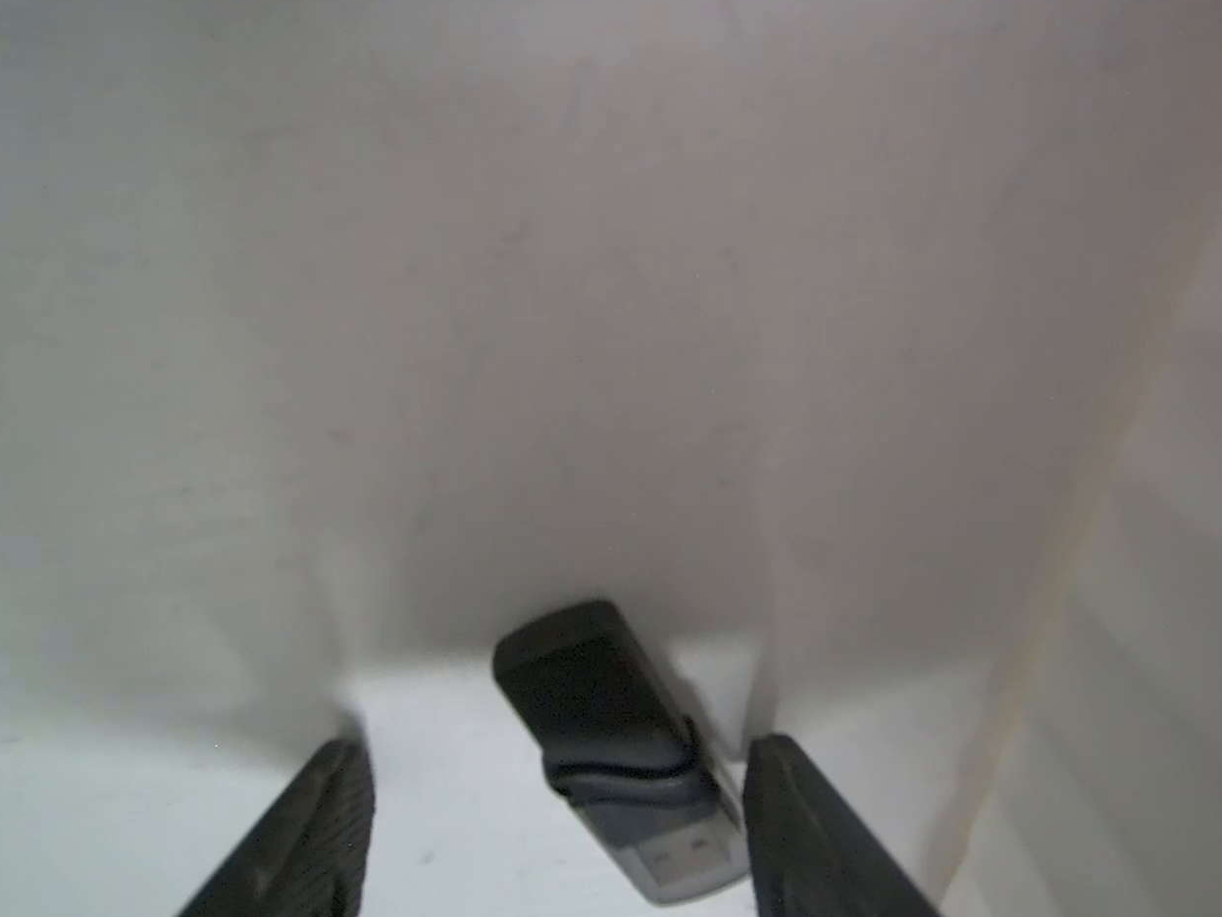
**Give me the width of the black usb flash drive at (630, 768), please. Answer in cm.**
2.0 cm

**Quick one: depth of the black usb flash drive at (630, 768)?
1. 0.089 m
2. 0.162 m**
1. 0.089 m

